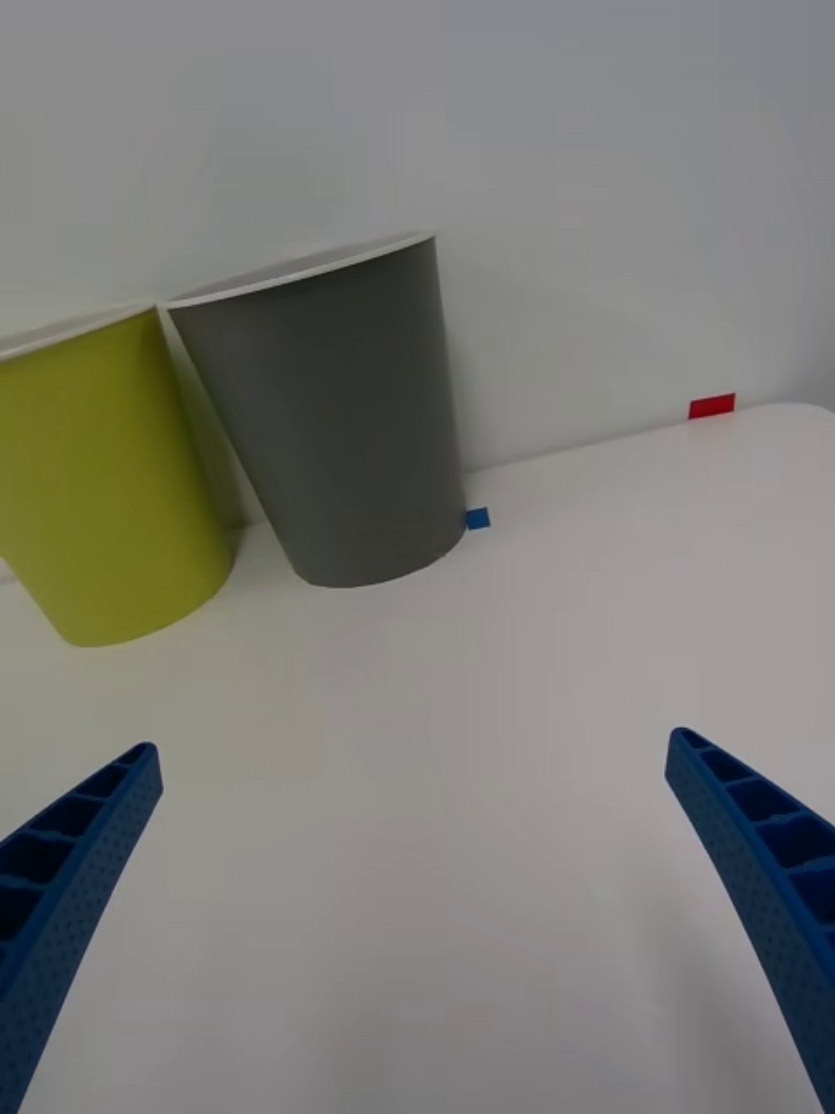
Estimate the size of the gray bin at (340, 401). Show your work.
True span ≈ 27.6 cm
Opposite edges: (296, 262), (386, 578)
Span in pixels = √((386 - 296)² + (578 - 262)²) = 329 px
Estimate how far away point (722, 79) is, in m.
0.52
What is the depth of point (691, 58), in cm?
51.5
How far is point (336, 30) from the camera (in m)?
0.50
